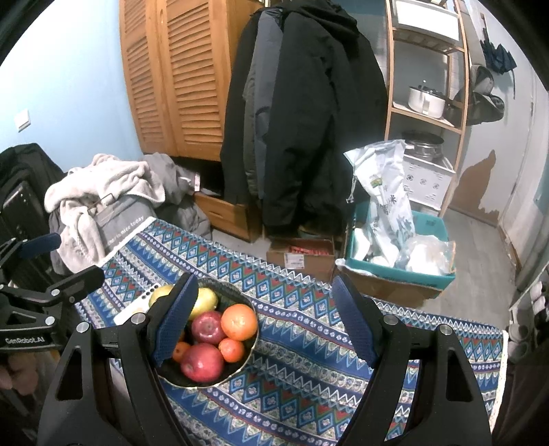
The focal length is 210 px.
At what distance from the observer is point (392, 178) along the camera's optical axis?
21.28 inches

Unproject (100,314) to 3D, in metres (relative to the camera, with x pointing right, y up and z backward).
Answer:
(-0.420, -0.235, -0.377)

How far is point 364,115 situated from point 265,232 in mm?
723

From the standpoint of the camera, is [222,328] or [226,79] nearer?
[222,328]

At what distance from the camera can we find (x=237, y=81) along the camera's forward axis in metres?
0.550

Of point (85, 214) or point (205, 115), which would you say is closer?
point (85, 214)

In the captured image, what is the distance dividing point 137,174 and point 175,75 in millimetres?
447

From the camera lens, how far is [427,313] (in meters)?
0.325

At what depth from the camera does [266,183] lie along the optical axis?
0.621 metres

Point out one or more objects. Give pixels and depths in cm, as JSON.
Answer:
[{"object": "bowl", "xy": [202, 383], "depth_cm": 26.1}]

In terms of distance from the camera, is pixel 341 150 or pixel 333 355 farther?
pixel 341 150

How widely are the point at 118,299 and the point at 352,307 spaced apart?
566mm

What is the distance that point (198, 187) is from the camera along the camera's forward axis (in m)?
1.050

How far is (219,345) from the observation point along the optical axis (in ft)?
1.045

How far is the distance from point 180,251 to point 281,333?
0.349 m

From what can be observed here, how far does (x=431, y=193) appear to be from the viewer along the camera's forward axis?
580 mm

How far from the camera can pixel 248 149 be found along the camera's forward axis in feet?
2.054

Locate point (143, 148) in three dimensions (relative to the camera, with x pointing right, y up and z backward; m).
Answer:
(-0.742, 0.445, -1.076)
